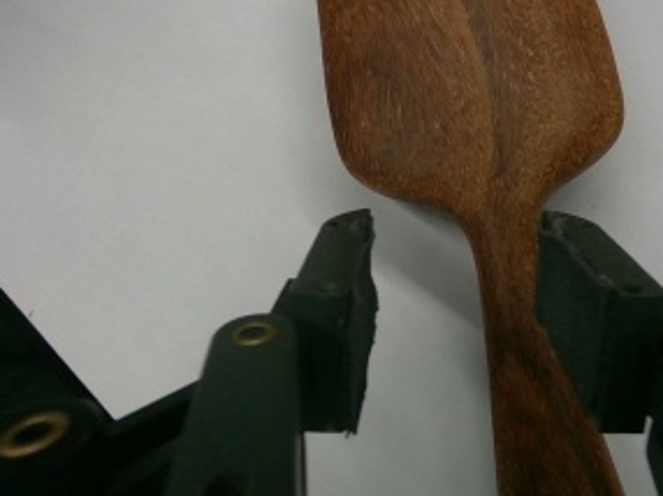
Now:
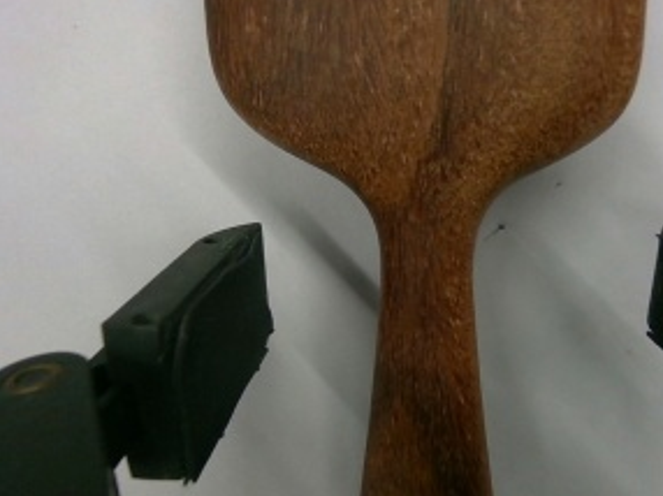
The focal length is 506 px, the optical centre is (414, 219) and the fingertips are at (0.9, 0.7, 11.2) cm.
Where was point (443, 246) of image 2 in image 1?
[517, 234]
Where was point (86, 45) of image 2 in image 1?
[239, 176]
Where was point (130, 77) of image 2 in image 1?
[270, 191]
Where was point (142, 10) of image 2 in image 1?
[273, 148]
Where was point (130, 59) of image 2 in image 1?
[269, 179]
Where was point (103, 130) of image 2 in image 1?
[255, 229]
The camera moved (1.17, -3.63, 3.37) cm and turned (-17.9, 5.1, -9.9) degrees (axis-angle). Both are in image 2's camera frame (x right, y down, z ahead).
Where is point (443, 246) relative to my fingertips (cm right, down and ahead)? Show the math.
Match in image 1: (517, 234)
Lens distortion: small
Without the rotation = (517, 234) rotated by (17.9, -5.1, 9.9) degrees = (483, 88)
Disparity in y = 88 - 246 = -158 px
Pixels from centre = 88 - 219 = -131 px
Depth = (focal length · move down - pixels from centre · move ahead) / disparity = (506 · (-3.63) - (-131) · 3.37) / (-158) = (-1836.78 - (-441.47)) / (-158) = -1395.31 / (-158) = 8.8 cm
Right of the camera = (x - centre x) · depth / focal length = (443 - 414) · 8.8 / 506 = 0.5 cm
Down from the camera = (y - centre y) · depth / focal length = (246 - 219) · 8.8 / 506 = 0.5 cm
Offset = (right, down, depth) - fingertips = (0.5, 0.5, 8.8) - (0.9, 0.7, 11.2) = (-0.4, -0.2, -2.4) cm
Between the fingers? yes
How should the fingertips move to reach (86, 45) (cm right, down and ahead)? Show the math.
Match in image 1: (239, 176)
Lens distortion: small
Without the rotation = (239, 176) rotated by (17.9, -5.1, 9.9) degrees = (194, -37)
Disparity in x = 194 - 86 = 108 px
Pixels from centre = 194 - 414 = -220 px
Depth = (focal length · move right - pixels from centre · move ahead) / disparity = (506 · 1.17 - (-220) · 3.37) / 108 = (592.02 - (-741.4)) / 108 = 1333.42 / 108 = 12.3 cm
Right of the camera = (x - centre x) · depth / focal length = (86 - 414) · 12.3 / 506 = -8.0 cm
Down from the camera = (y - centre y) · depth / focal length = (45 - 219) · 12.3 / 506 = -4.2 cm
Offset = (right, down, depth) - fingertips = (-8.0, -4.2, 12.3) - (0.9, 0.7, 11.2) = (-8.9, -4.9, 1.1) cm
Between the fingers? no
